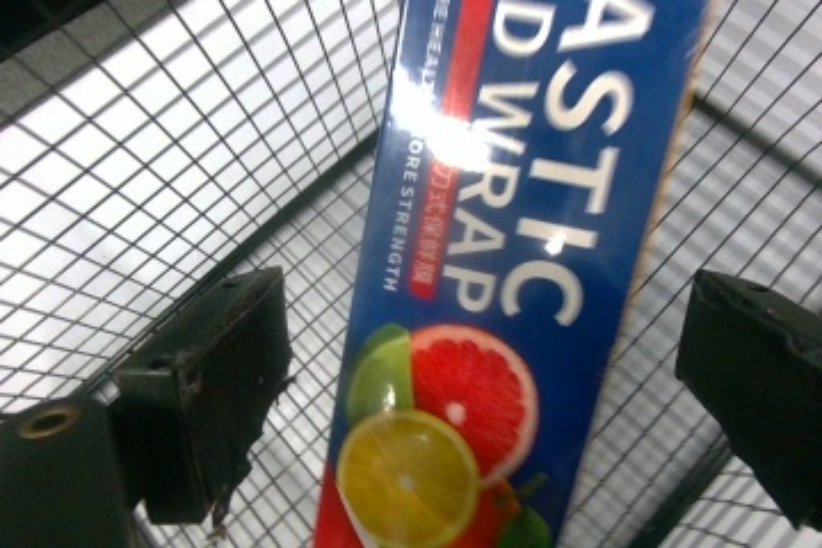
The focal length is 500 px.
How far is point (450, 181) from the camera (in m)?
0.089
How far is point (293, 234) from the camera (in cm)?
22.8
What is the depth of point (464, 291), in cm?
9.1
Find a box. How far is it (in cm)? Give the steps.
Location: (540, 85)
Edges: (364, 247), (627, 295)
Span in pixels = √((627 - 364)² + (295 - 247)²) = 267 px
Actual span ≈ 4.9 cm
Depth = focal length × actual span / span in pixels = 500 × 4.9 / 267 = 9.2 cm
